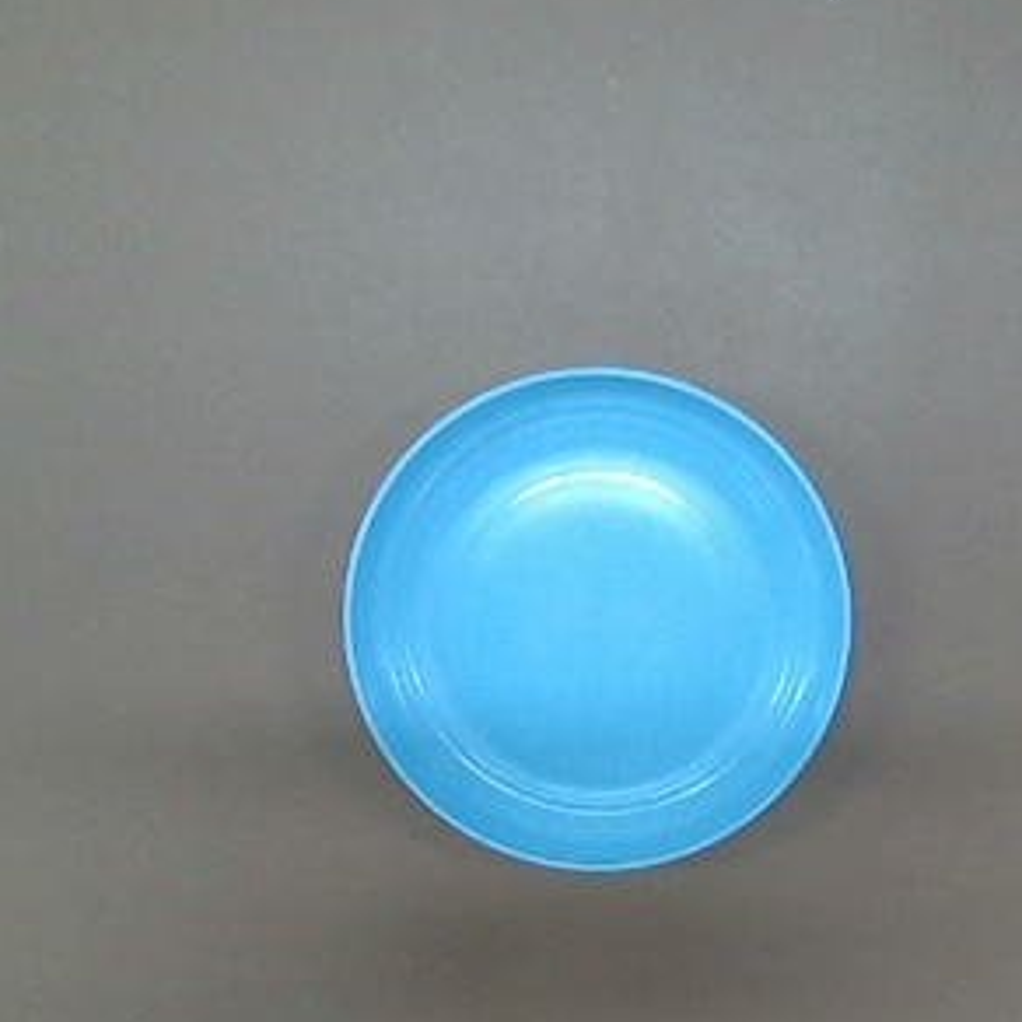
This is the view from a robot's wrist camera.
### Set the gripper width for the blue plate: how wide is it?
7.8in.

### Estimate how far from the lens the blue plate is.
21.4in.

